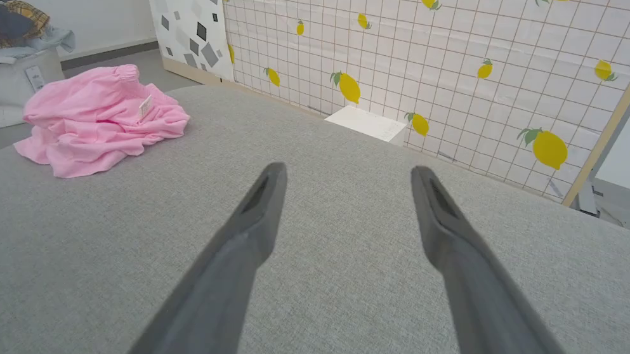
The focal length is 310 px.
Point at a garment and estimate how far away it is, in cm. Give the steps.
Location: (99, 123)
Endpoints: (19, 154), (159, 89)
Apparent size = sqrt((159 - 19)^2 + (154 - 89)^2) = 154 px
Real size: about 19.1 cm
Depth = focal length * real size / apparent size = 310 * 19.1 / 154 = 38.4 cm
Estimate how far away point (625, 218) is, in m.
0.88
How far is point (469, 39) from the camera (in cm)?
77.9
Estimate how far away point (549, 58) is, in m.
0.70
